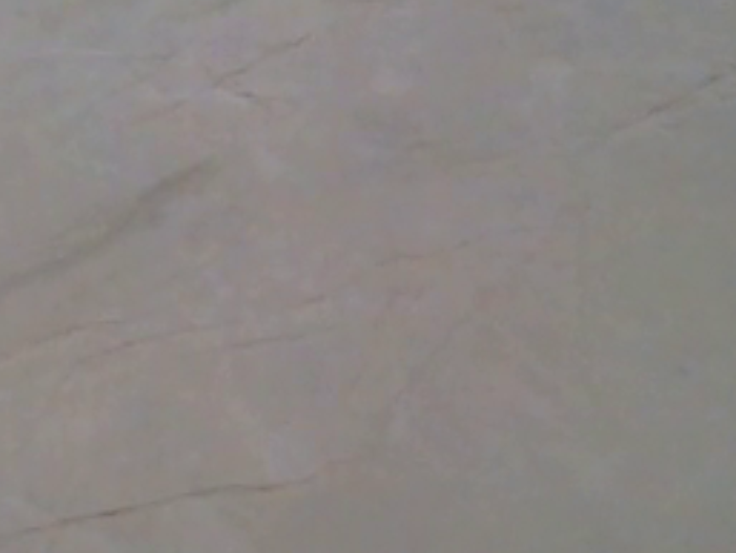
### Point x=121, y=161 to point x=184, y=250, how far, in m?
0.027

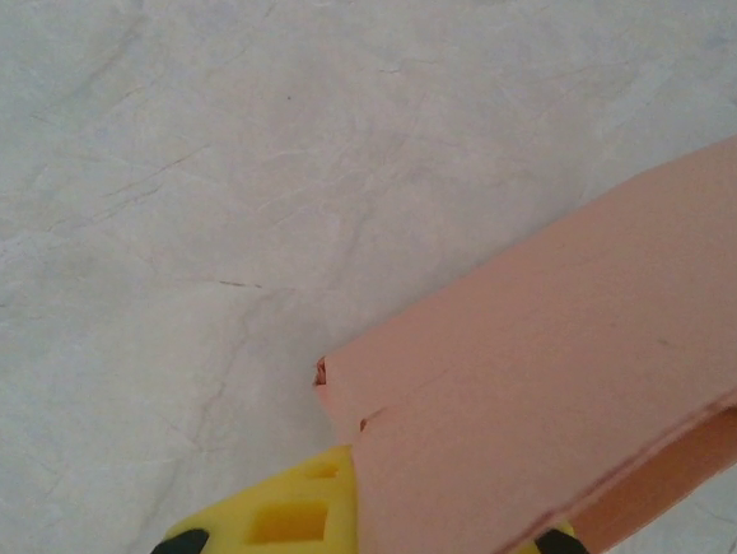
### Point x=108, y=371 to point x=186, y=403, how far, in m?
0.034

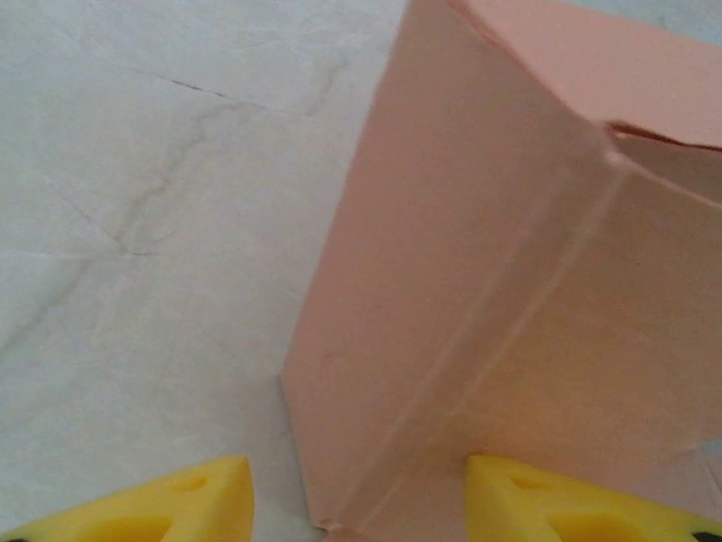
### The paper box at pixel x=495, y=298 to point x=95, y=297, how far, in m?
0.108

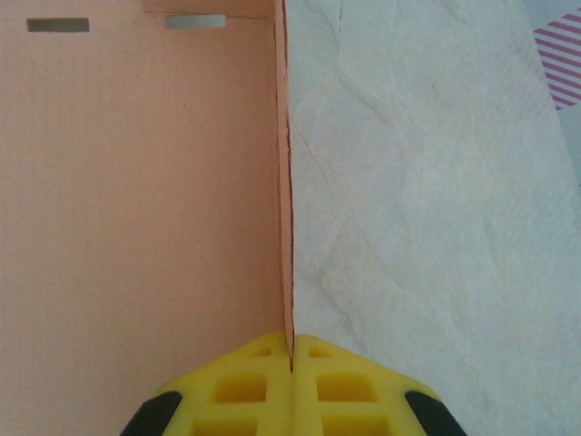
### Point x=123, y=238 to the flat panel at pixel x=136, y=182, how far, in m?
0.022

